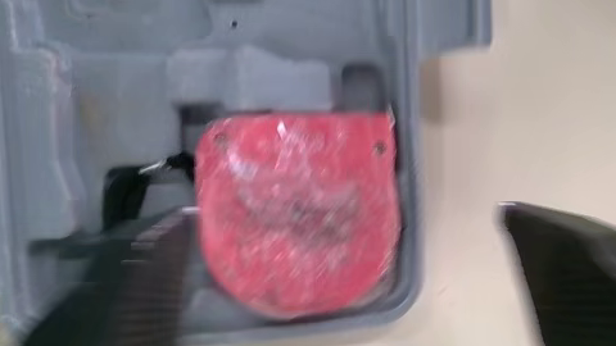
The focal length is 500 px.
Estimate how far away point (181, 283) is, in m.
0.092
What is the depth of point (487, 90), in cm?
17.0
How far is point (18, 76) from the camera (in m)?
0.135
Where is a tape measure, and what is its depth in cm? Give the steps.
Pixel: (295, 210)
Opposite edges: (293, 113), (303, 315)
Size in the image = √((303 − 293)² + (315 − 113)²) = 202 px
Real size ≈ 5.8 cm
Depth = focal length × real size ÷ size in the image = 500 × 5.8 ÷ 202 = 14.4 cm
